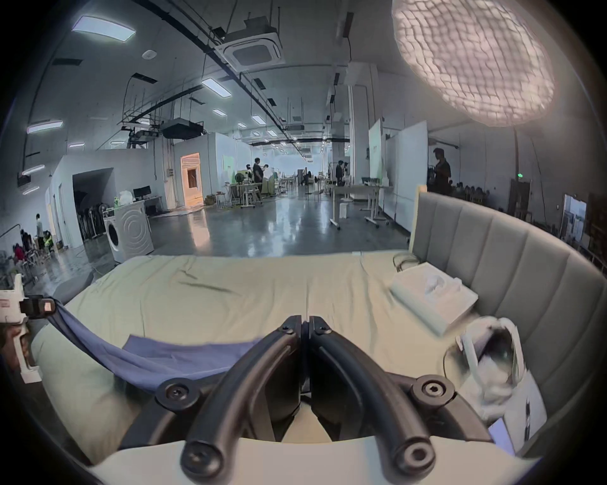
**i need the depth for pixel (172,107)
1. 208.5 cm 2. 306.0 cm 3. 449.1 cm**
3

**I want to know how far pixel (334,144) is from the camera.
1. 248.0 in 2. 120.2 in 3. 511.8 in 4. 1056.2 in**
1

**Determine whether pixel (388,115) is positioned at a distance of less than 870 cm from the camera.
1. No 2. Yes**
2

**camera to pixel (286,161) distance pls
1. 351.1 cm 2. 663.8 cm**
2

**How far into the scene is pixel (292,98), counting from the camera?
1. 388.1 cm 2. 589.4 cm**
2

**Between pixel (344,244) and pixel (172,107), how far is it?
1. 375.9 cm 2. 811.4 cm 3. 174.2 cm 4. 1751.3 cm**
2

